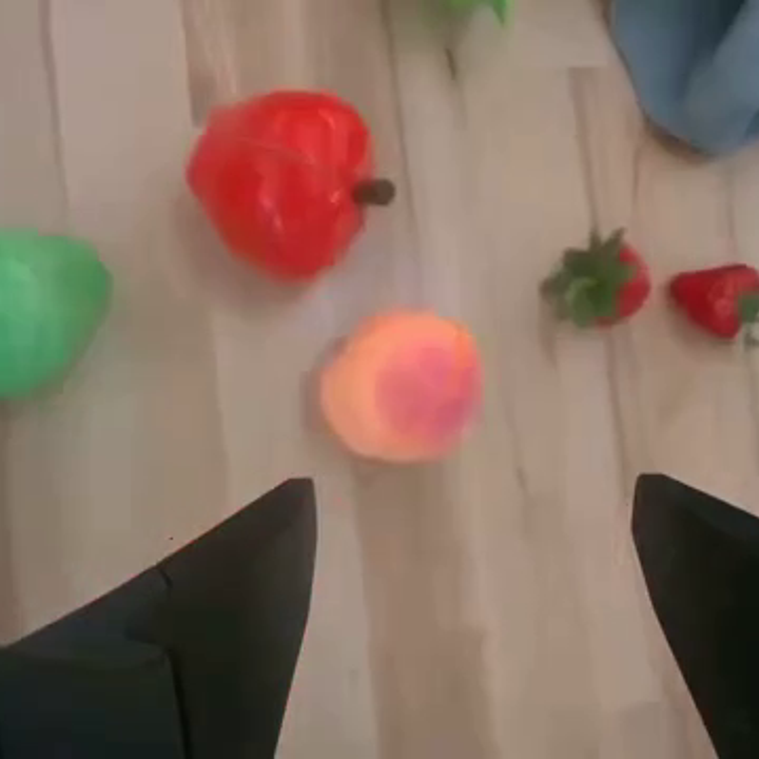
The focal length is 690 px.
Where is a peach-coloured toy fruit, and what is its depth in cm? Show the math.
Location: (401, 376)
Edge pixels: (321, 385), (479, 385)
Size in pixels = 479 − 321 = 158 px
Actual size ≈ 5.2 cm
Distance = focal length × actual size ÷ size in pixels = 690 × 5.2 ÷ 158 = 22.7 cm
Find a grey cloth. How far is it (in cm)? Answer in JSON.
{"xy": [738, 62], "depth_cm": 27.5}
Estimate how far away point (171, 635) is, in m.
0.06
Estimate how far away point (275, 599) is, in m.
0.08
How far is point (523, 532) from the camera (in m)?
0.27
